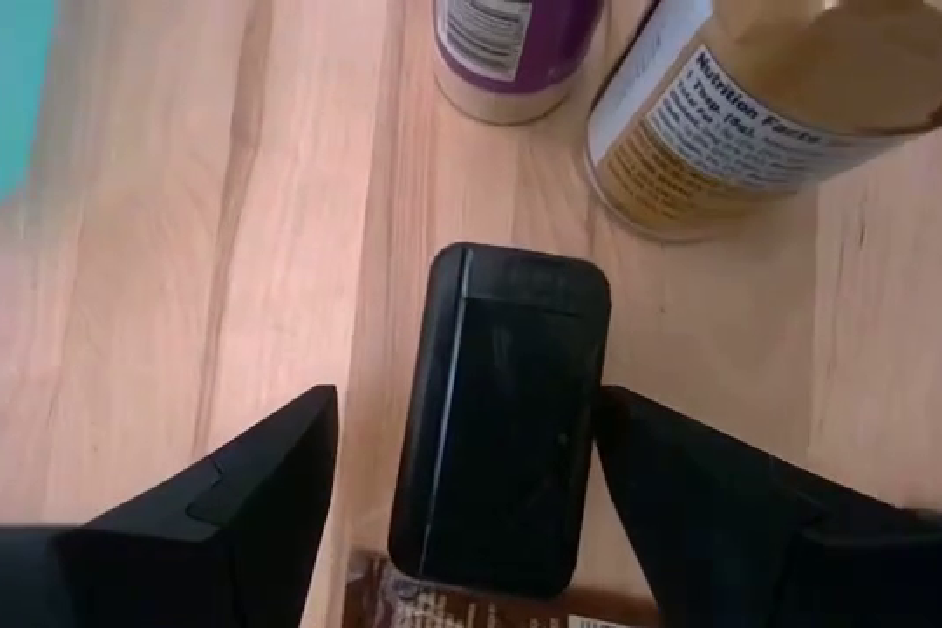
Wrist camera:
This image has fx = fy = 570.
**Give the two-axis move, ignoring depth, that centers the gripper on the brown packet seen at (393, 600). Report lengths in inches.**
0.6 to the left and 3.1 down

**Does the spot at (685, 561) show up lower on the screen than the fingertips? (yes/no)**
yes

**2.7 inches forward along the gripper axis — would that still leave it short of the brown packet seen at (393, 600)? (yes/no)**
no

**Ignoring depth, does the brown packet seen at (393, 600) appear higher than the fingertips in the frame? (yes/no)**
no

